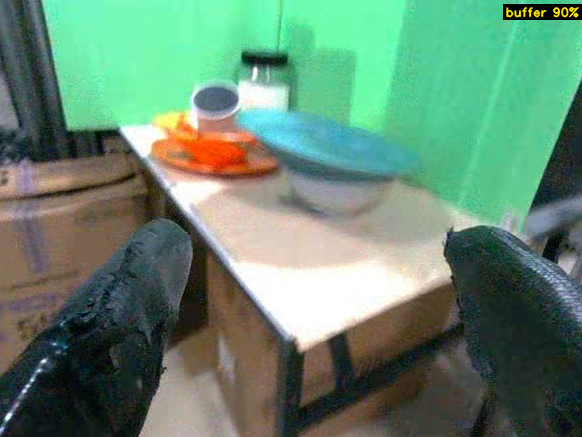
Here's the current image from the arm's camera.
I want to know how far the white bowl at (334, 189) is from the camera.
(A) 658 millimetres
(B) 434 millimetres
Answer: B
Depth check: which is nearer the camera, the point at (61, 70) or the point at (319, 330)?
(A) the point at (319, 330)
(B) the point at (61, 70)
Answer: A
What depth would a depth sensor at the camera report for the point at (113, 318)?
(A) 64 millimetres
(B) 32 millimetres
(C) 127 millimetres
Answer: A
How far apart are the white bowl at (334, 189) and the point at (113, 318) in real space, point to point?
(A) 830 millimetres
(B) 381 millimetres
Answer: B
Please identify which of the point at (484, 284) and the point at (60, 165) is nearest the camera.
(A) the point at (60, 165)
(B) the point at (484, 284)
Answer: B
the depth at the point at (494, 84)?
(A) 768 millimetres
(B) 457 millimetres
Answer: B
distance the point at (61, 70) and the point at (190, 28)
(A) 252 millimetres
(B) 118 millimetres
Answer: A
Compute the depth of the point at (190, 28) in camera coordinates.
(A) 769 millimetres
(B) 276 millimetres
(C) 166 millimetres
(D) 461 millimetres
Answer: A
